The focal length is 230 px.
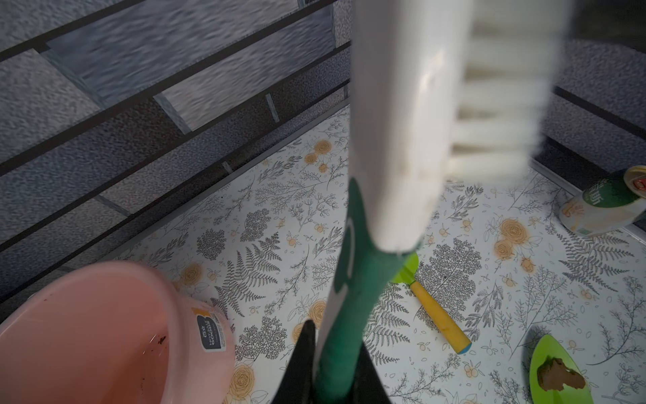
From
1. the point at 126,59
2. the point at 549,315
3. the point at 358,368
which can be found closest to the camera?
the point at 358,368

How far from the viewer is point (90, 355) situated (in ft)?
0.896

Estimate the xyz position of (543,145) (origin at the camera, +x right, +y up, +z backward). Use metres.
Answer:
(0.465, 0.110, -0.485)

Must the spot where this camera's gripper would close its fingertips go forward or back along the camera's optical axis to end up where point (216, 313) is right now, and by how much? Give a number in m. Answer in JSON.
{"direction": "forward", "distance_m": 0.242}

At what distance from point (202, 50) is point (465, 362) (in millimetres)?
597

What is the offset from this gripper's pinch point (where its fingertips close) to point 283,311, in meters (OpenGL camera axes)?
(-0.072, -0.123, -0.285)

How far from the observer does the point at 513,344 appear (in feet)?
1.093

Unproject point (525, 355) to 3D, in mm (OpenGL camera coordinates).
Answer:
(287, -209, -327)

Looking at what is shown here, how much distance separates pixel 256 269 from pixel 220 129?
0.891ft

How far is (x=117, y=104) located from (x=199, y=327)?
32.4cm

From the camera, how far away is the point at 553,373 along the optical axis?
30.3 cm

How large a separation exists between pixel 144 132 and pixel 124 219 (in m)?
0.190

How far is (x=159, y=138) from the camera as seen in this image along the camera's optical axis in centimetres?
40.0

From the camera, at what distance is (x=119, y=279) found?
0.243m

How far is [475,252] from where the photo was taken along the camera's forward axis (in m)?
0.395

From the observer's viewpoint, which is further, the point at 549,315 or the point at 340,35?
the point at 340,35

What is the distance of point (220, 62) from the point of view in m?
0.385

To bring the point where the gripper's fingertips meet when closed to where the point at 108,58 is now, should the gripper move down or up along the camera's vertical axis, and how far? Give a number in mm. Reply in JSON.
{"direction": "up", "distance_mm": 227}

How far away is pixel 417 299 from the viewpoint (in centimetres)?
37.2

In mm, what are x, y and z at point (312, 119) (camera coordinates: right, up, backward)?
(-37, 201, -598)

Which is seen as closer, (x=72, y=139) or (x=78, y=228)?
(x=72, y=139)

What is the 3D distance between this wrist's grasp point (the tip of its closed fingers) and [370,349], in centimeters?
30.7

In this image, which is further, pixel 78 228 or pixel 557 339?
pixel 78 228

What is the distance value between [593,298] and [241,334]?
0.555 meters

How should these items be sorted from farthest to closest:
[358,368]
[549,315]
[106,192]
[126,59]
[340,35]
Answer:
[340,35] > [106,192] > [549,315] > [126,59] > [358,368]

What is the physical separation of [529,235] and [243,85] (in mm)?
579

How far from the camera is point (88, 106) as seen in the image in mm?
317
